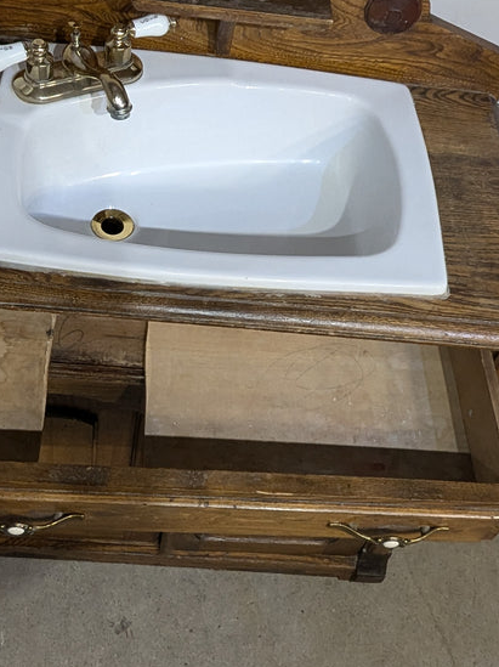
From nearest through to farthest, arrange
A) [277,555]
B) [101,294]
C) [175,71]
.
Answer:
[101,294] → [175,71] → [277,555]

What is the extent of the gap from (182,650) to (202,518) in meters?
0.42

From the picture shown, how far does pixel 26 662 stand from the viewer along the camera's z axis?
1.26m

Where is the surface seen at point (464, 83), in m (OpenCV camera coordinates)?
(0.26, -0.31, 1.06)

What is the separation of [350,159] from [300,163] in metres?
0.06

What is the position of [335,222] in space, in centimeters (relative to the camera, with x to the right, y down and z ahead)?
(10, -13, 103)

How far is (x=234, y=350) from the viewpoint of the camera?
3.73ft

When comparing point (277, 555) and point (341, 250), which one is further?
point (277, 555)

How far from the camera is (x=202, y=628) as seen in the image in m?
1.32

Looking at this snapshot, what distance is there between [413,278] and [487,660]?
739mm

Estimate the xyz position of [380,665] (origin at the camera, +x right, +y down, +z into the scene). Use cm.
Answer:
(19, 47, 134)

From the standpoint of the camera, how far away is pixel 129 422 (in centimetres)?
116

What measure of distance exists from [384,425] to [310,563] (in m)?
0.29

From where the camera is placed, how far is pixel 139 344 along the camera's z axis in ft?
3.84

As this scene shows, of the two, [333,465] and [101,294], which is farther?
[333,465]

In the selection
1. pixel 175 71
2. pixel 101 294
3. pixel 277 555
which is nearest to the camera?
pixel 101 294

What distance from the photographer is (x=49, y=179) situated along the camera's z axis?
95 centimetres

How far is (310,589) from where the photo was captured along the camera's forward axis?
1372 mm

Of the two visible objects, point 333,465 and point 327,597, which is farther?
point 327,597

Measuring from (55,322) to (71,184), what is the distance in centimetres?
24

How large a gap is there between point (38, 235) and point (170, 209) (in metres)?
0.21

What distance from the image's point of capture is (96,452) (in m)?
1.14

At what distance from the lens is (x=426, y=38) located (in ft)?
3.29
